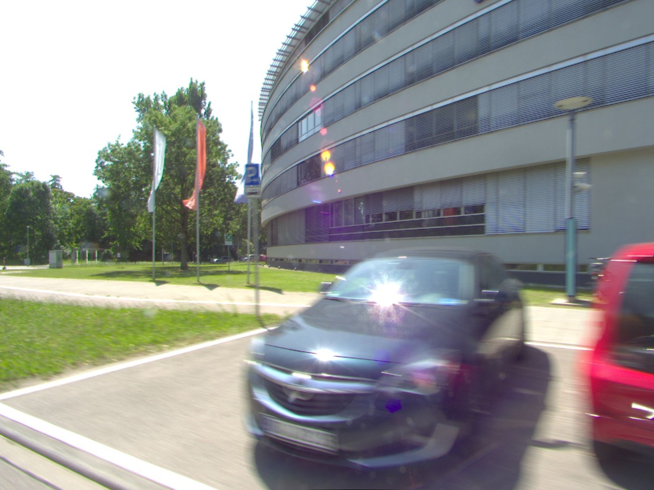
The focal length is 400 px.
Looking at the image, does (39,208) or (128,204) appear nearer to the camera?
(128,204)

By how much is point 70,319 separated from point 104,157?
24.2 metres

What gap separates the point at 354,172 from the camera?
24209 mm

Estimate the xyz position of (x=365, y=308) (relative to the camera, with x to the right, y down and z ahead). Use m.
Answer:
(0.33, 0.52, 3.39)

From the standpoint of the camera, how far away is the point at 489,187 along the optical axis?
17.5 meters

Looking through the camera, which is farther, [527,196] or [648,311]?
[527,196]

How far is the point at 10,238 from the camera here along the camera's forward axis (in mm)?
64100

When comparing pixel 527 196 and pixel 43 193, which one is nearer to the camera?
pixel 527 196

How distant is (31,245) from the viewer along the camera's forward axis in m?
64.6

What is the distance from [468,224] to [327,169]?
38.3 feet

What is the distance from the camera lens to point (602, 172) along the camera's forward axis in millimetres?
14084

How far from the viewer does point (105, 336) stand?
6754mm

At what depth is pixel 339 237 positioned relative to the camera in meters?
27.1

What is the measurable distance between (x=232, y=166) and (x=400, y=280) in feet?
83.0

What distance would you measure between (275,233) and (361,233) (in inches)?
741

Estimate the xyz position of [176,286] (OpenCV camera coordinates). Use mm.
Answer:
(-6030, 1597, 16566)

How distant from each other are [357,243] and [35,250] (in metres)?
61.7

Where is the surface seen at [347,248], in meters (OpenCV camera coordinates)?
(1.37, 0.24, 25.96)

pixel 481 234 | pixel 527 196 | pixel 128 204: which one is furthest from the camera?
pixel 128 204

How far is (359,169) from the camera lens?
23869 mm

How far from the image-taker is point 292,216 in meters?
34.8

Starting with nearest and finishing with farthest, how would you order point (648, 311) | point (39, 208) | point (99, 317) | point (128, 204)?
1. point (648, 311)
2. point (99, 317)
3. point (128, 204)
4. point (39, 208)

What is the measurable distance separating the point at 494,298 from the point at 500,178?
15419mm
